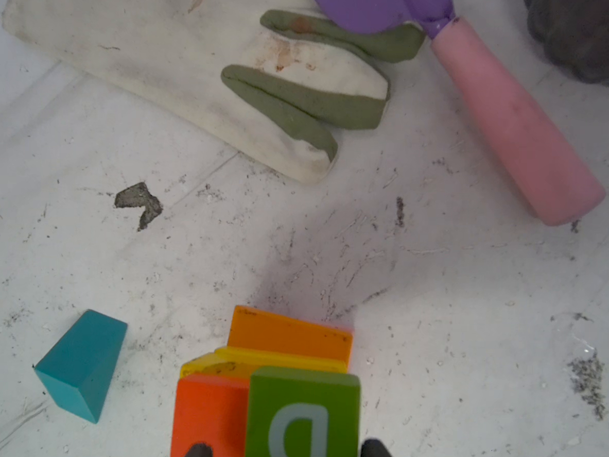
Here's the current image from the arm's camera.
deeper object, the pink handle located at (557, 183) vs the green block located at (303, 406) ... The pink handle
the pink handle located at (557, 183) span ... 10 centimeters
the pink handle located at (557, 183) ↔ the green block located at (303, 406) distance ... 15 centimeters
